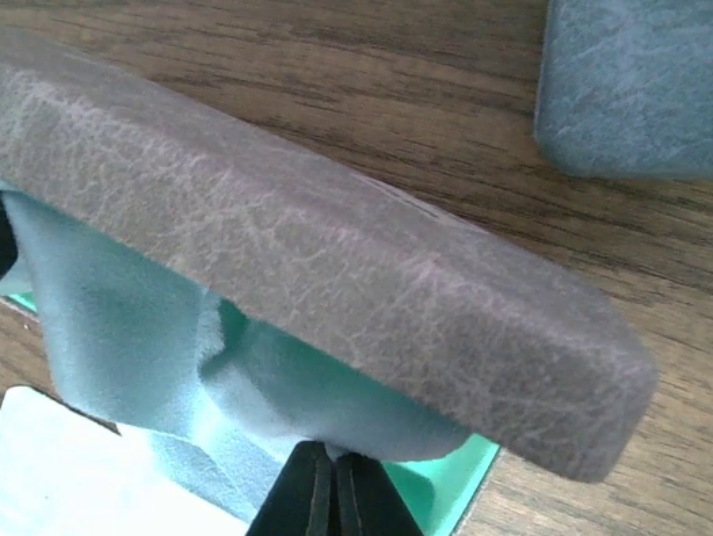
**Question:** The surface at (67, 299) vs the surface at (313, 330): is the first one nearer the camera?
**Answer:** No

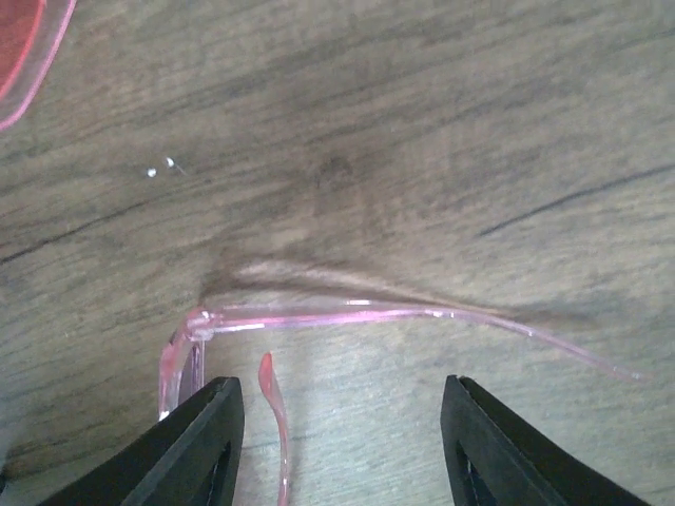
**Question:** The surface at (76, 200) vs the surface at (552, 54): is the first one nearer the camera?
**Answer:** No

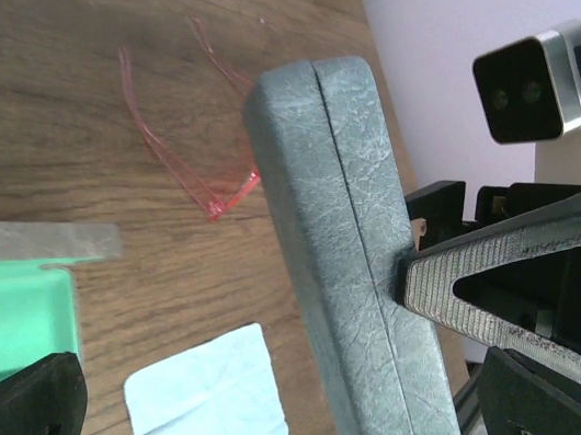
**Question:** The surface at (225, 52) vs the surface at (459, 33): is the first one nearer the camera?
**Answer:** Yes

